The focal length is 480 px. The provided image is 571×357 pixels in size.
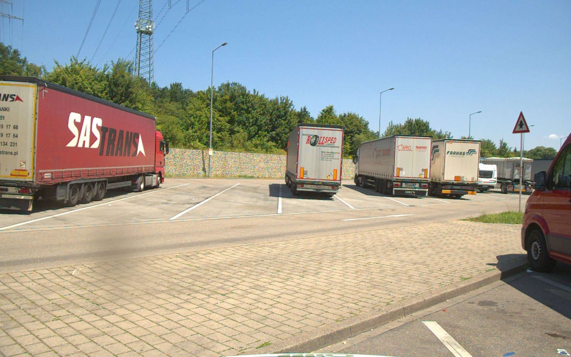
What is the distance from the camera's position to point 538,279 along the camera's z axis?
731 centimetres

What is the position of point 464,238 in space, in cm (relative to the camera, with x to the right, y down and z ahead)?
(402, 138, 1106)

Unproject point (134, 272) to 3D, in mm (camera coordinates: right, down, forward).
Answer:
(-2137, 1263, 6604)

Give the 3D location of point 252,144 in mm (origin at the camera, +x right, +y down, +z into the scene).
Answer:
(-4473, -3490, 56334)

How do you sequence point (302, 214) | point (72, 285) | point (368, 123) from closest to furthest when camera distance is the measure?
point (72, 285)
point (302, 214)
point (368, 123)

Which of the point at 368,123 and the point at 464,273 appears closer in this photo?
the point at 464,273

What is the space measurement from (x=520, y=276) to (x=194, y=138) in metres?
46.0

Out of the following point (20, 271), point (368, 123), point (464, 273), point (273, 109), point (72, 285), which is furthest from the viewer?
point (368, 123)

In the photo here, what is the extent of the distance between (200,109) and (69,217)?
3854 centimetres

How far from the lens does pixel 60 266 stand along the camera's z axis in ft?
24.2

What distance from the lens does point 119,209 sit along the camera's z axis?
17548 mm

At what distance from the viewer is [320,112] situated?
71.1m

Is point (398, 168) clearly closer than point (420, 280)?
No

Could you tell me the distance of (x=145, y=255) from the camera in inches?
333

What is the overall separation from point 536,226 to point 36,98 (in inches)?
542

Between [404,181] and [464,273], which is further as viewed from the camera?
[404,181]

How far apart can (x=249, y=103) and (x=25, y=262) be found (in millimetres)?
50866

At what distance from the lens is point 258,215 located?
58.1 ft

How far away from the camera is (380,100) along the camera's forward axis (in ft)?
226

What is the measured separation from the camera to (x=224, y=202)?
22.4 meters

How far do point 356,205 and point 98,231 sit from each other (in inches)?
560

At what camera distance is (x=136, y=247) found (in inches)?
371

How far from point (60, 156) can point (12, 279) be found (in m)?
11.3
